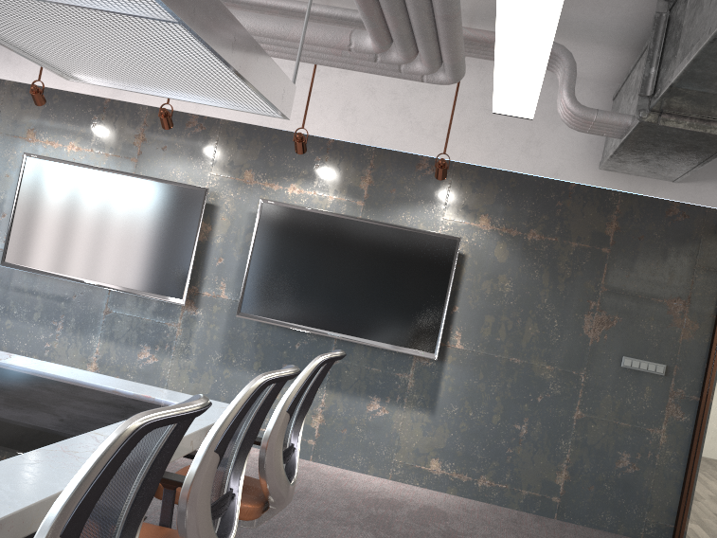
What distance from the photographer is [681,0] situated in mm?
4121

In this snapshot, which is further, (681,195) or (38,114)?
(38,114)

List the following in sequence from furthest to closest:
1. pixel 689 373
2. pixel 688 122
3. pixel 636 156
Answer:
pixel 689 373, pixel 636 156, pixel 688 122

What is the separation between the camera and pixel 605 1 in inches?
190

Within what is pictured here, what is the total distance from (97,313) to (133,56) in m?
3.44

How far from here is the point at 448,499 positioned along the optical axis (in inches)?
248

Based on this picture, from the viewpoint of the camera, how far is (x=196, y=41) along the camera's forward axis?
343 centimetres

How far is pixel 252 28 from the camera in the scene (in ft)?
16.4

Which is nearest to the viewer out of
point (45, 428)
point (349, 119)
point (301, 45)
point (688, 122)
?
point (45, 428)

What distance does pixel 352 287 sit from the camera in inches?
256

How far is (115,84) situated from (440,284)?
9.22ft

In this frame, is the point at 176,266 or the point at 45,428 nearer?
the point at 45,428

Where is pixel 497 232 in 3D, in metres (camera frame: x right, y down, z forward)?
(1.08, -0.28, 6.49)

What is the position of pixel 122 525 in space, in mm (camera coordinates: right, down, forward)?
(-579, 630, 2074)

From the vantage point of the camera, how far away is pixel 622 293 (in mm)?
6334

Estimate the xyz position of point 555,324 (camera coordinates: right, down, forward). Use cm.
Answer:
(151, 42, 640)

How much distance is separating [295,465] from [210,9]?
79.5 inches

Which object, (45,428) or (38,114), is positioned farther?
(38,114)

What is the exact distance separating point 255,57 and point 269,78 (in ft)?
0.93

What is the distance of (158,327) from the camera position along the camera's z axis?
6.87 m

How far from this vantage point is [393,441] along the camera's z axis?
655 cm

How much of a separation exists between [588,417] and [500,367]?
751 mm

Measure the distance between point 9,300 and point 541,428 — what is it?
447cm
